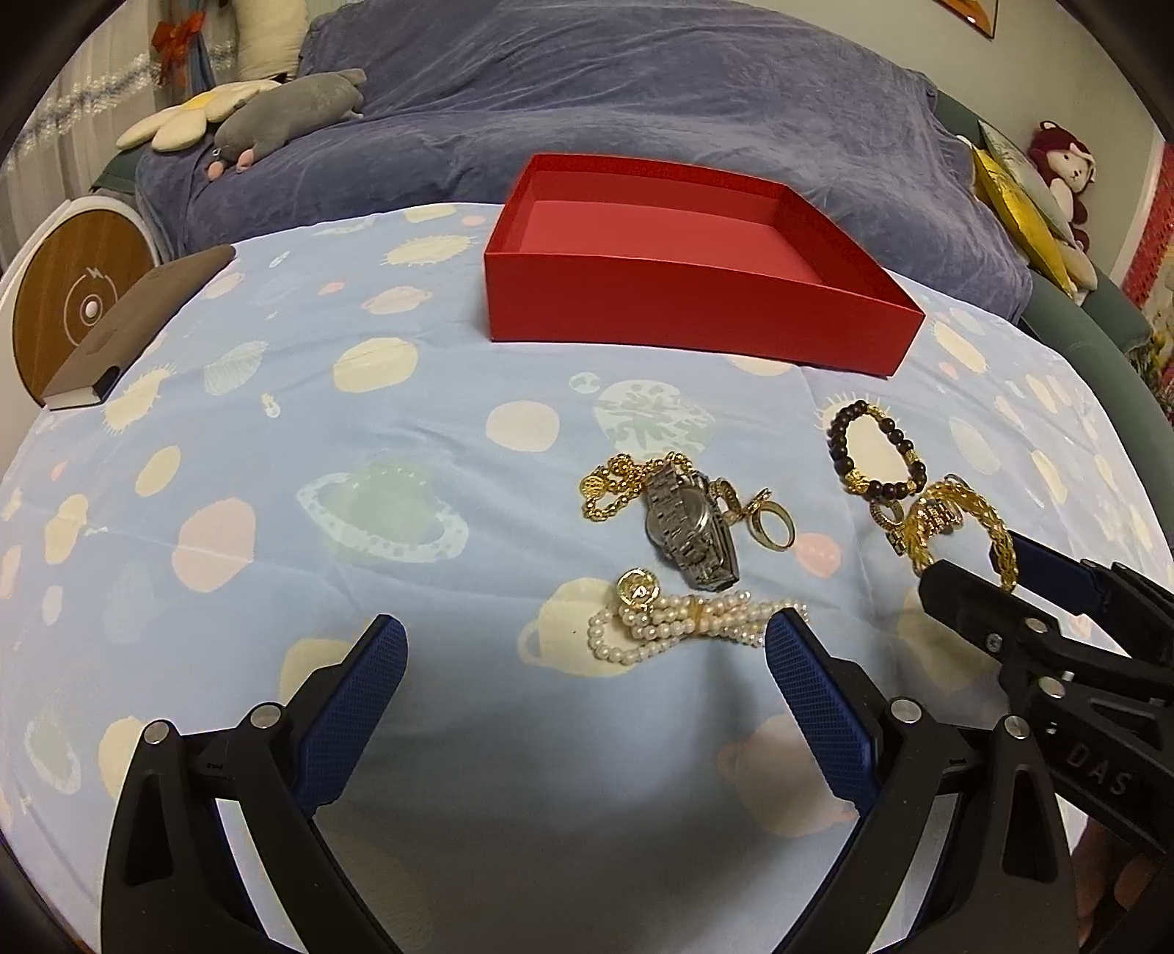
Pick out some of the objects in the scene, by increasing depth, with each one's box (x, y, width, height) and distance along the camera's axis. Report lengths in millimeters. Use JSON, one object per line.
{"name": "pearl necklace", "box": [587, 569, 222, 97], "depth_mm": 131}
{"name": "silver wristwatch", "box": [645, 464, 94, 127], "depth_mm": 150}
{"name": "gold ring", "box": [869, 500, 36, 33], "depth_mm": 170}
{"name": "dark beaded bracelet", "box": [828, 400, 99, 103], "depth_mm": 178}
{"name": "red box", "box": [485, 154, 439, 222], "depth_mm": 293}

